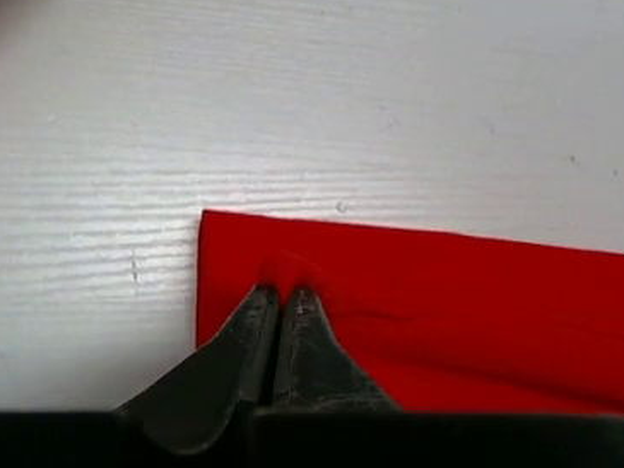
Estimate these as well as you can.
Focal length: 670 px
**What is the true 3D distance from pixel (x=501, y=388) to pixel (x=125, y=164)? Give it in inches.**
5.5 in

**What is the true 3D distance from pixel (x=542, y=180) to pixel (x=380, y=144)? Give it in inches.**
2.5 in

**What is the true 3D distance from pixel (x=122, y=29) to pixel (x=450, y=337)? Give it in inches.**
5.7 in

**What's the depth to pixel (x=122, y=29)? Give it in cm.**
21.4 cm

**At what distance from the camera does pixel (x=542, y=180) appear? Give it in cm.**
24.4 cm

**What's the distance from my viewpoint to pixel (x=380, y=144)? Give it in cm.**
23.0 cm

